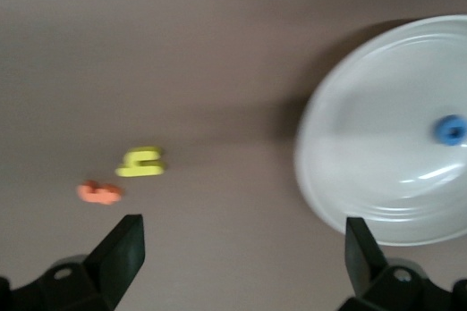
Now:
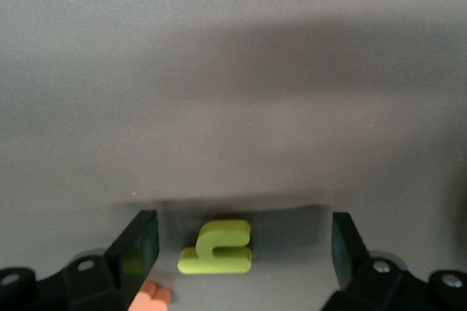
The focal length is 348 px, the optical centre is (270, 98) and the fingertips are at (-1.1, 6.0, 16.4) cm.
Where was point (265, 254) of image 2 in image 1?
[175, 161]
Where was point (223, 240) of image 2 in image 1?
[142, 157]
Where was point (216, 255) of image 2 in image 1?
[139, 165]
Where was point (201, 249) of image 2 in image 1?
[130, 162]
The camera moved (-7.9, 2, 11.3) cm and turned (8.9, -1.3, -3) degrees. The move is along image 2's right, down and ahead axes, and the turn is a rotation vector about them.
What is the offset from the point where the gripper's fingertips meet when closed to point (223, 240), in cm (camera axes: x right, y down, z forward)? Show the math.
In image 1: (142, 157)
Lens distortion: small
Corrected for the turn = (142, 157) rotated by (-8.9, 1.3, 3) degrees = (142, 207)
Shift in x = 142 − 223 = -81 px
Pixels from centre = 142 − 270 = -128 px
Depth = (focal length × move right − pixels from centre × move ahead) ÷ shift = (348 × (-7.9) − (-128) × 11.3) ÷ (-81) = (-2749.2 − (-1446.4)) ÷ (-81) = -1302.8 ÷ (-81) = 16.1 cm
Right of the camera = (x − centre x) × depth ÷ focal length = (223 − 270) × 16.1 ÷ 348 = -2.2 cm
Down from the camera = (y − centre y) × depth ÷ focal length = (240 − 98) × 16.1 ÷ 348 = 6.6 cm
Offset = (right, down, depth) − fingertips = (-2.2, 6.6, 16.1) − (-1.1, 6.0, 16.4) = (-1.1, 0.6, -0.3) cm
Would closing now pinch that exact spot? yes
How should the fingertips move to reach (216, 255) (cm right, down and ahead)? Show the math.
In image 1: (139, 165)
Lens distortion: small
Corrected for the turn = (139, 165) rotated by (-8.9, 1.3, 3) degrees = (138, 215)
Shift in x = 138 − 216 = -78 px
Pixels from centre = 138 − 270 = -132 px
Depth = (focal length × move right − pixels from centre × move ahead) ÷ shift = (348 × (-7.9) − (-132) × 11.3) ÷ (-78) = (-2749.2 − (-1491.6)) ÷ (-78) = -1257.6 ÷ (-78) = 16.1 cm
Right of the camera = (x − centre x) × depth ÷ focal length = (216 − 270) × 16.1 ÷ 348 = -2.5 cm
Down from the camera = (y − centre y) × depth ÷ focal length = (255 − 98) × 16.1 ÷ 348 = 7.3 cm
Offset = (right, down, depth) − fingertips = (-2.5, 7.3, 16.1) − (-1.1, 6.0, 16.4) = (-1.4, 1.3, -0.3) cm
Would closing now pinch that exact spot? maybe
